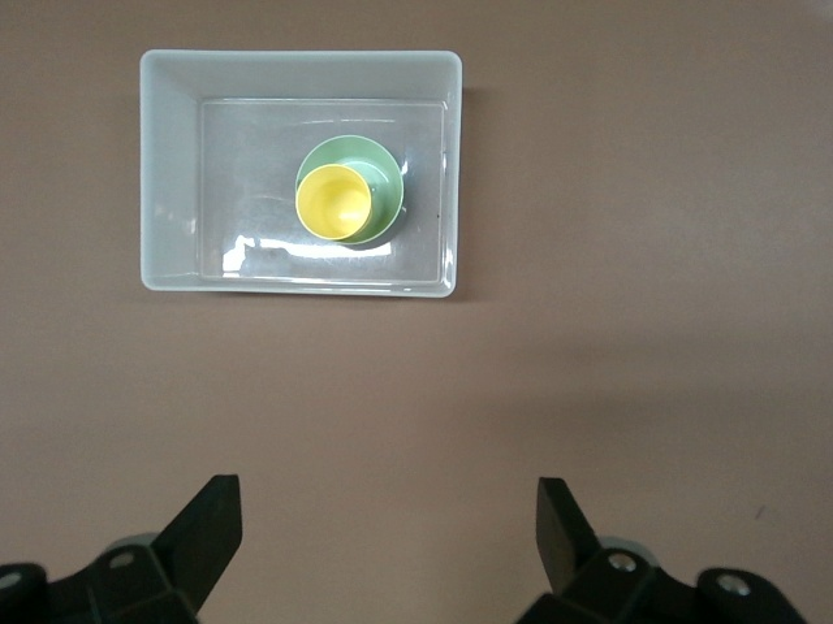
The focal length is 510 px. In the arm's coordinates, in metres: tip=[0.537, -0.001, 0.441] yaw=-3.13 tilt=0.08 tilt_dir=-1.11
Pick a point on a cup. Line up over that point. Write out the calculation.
Cup: pixel (335, 203)
Where the gripper would land: (426, 364)
Error right in the picture ≈ -0.090 m
Error up in the picture ≈ 0.178 m
Picture right, in the arm's axes = (cos(yaw), sin(yaw)) = (cos(-3.13), sin(-3.13)) = (-1.000, -0.012)
Picture up, in the arm's axes = (-sin(yaw), cos(yaw)) = (0.012, -1.000)
Move = error right · picture right + error up · picture up = -0.090 · (-1.000, -0.012) + 0.178 · (0.012, -1.000) = (0.092, -0.177) m
Goal = tip + move = (0.537, -0.001) + (0.092, -0.177) = (0.629, -0.178) m
Distance to move = √(0.092² + (-0.177)²) = 0.199 m
Lined up to begin with (within 0.02 m)? 0.199 ≥ 0.02, so no
